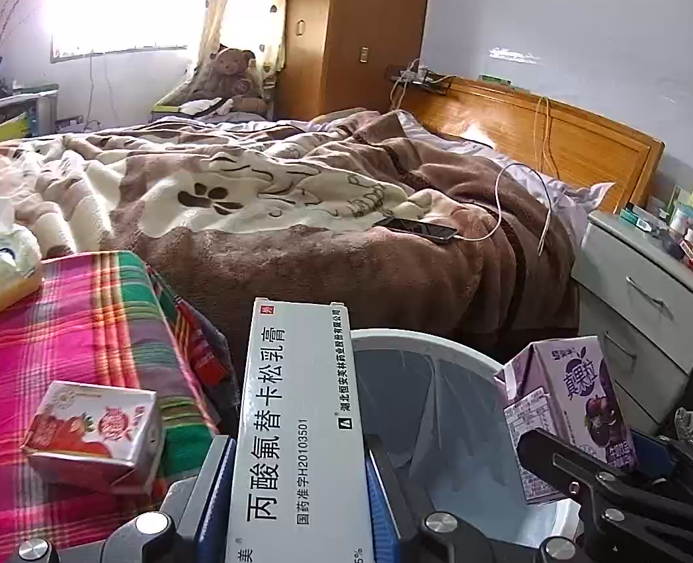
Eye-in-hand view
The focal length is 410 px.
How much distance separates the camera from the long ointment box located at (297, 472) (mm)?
93 mm

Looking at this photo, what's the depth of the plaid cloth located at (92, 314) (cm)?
29.9 cm

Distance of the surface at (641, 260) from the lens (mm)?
680 mm

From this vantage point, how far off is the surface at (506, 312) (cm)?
81.3 cm

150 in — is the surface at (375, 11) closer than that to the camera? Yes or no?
yes

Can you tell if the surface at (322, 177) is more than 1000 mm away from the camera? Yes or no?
no

